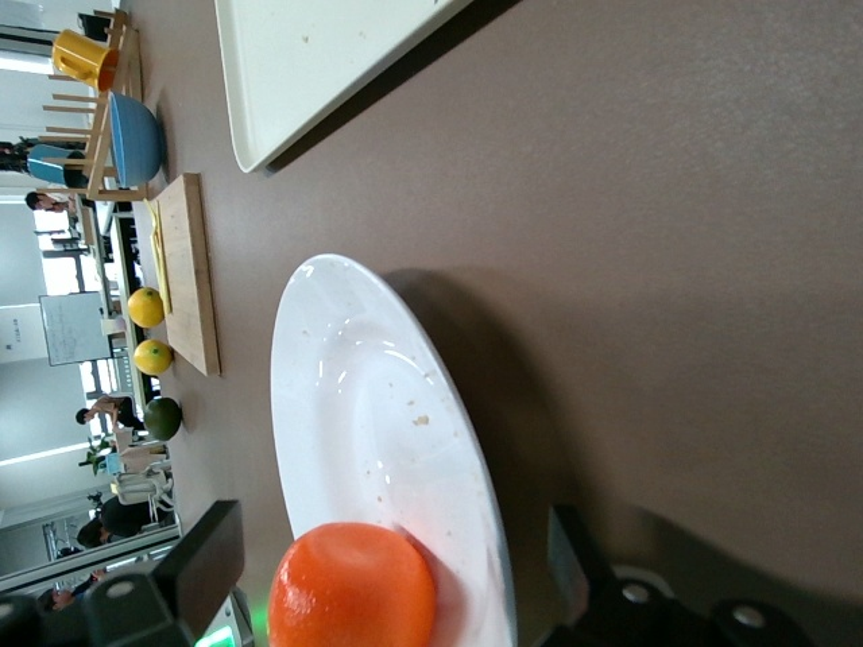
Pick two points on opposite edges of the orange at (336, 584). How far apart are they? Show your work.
Actual size ~ 7.2 cm
Edge pixels: (273, 584), (433, 584)
Size in the image = 433 - 273 = 160 px
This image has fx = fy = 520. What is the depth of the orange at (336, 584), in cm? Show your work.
Distance from the camera = focal length * actual size / size in the image = 520 * 7.2 / 160 = 23.4 cm
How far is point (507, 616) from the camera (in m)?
0.15
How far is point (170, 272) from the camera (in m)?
0.76
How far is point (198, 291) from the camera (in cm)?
60.8
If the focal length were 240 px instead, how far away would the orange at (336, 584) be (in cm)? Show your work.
Distance from the camera = focal length * actual size / size in the image = 240 * 7.2 / 160 = 10.8 cm
